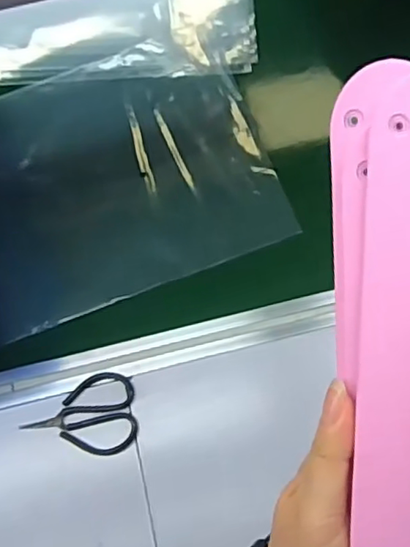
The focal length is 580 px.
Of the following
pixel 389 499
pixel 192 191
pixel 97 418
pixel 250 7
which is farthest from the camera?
pixel 250 7

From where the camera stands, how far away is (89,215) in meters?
0.721

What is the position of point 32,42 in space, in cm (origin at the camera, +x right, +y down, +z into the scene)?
(-20.1, -27.5, 79.7)

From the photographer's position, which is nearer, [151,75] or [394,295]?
[394,295]

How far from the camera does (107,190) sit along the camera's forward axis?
729 millimetres

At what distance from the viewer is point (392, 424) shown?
0.774ft

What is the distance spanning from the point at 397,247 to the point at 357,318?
0.035 meters

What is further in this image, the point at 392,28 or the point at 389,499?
the point at 392,28

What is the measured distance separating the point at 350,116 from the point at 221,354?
0.395 meters

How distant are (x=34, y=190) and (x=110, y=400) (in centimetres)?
27.4

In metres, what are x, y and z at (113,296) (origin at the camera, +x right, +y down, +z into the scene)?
(-0.098, 0.029, 0.677)

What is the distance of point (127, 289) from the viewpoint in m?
0.675

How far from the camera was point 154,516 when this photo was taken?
1.885ft

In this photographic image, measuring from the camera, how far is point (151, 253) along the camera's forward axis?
2.249 ft

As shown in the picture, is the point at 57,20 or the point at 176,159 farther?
the point at 57,20

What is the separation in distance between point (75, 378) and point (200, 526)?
203mm

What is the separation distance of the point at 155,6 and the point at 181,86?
0.370 ft

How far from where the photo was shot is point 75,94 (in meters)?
0.771

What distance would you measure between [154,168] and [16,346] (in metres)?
0.252

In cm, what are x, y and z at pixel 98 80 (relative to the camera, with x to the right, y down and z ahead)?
(-12.1, -22.6, 77.1)

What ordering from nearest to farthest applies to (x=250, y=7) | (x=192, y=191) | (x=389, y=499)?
(x=389, y=499)
(x=192, y=191)
(x=250, y=7)

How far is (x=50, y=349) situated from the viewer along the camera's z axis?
26.95 inches

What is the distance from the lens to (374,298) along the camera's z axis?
0.241 metres
